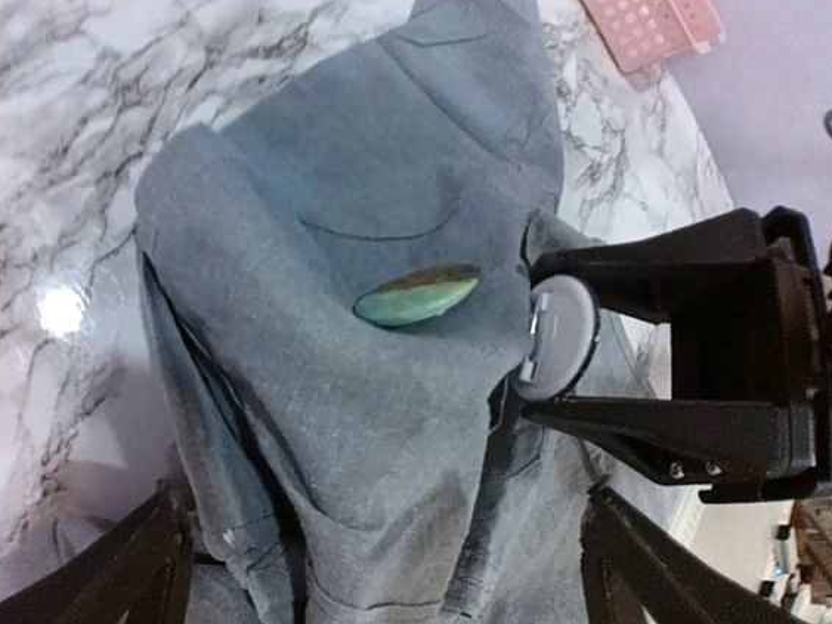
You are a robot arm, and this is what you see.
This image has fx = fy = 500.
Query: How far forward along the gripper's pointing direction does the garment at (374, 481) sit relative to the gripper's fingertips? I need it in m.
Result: 0.027 m
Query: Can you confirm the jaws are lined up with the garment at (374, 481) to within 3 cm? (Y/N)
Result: Y
